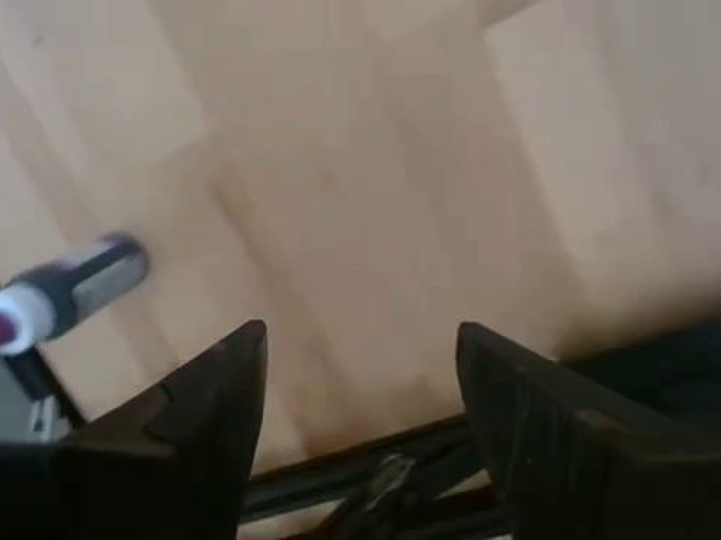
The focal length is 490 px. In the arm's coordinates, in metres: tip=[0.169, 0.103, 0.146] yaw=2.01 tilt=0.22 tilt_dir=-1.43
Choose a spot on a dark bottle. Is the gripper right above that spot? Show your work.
Dark bottle: at (53, 297)
Going straight down, the gripper lands at: (403, 222)
Error right in the picture ≈ -0.147 m
Error up in the picture ≈ -0.025 m
Picture right, in the arm's axes = (cos(yaw), sin(yaw)) = (cos(2.01), sin(2.01)) = (-0.425, 0.905)
Picture up, in the arm's axes = (-sin(yaw), cos(yaw)) = (-0.905, -0.425)
Move = error right × picture right + error up × picture up = -0.147 × (-0.425, 0.905) + (-0.025) × (-0.905, -0.425) = (0.085, -0.122) m
Target = tip + move = (0.169, 0.103) + (0.085, -0.122) = (0.254, -0.019) m
Length of the move = √(0.085² + (-0.122)²) = 0.149 m
Lined up (within 0.02 m)? 0.149 ≥ 0.02, so no
